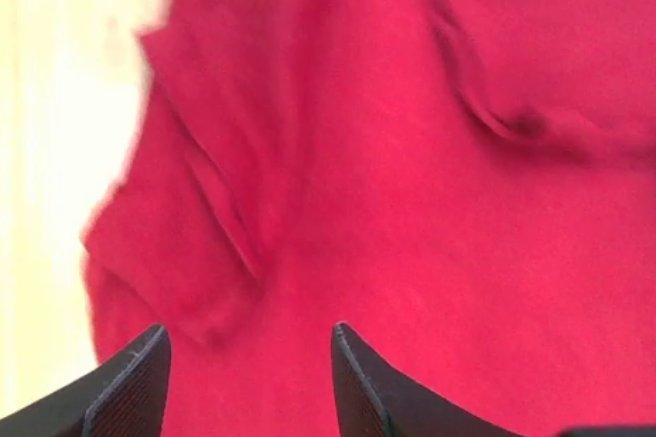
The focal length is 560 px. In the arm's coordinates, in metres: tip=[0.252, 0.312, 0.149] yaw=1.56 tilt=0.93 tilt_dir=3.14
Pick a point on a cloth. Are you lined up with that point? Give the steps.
Cloth: pixel (430, 135)
Spot straight below the gripper: (260, 319)
Gap right in the image ≈ 0.087 m
Gap up in the image ≈ 0.092 m
Image right, in the arm's axes = (cos(yaw), sin(yaw)) = (cos(1.56), sin(1.56)) = (0.011, 1.000)
Image up, in the arm's axes = (-sin(yaw), cos(yaw)) = (-1.000, 0.011)
Move = gap right * image right + gap up * image up = 0.087 * (0.011, 1.000) + 0.092 * (-1.000, 0.011) = (-0.091, 0.088) m
New position = tip + move = (0.252, 0.312) + (-0.091, 0.088) = (0.161, 0.400) m
Length of the move = sqrt((-0.091)^2 + 0.088^2) = 0.127 m
Lined up (within 0.02 m)? 0.127 >= 0.02, so no
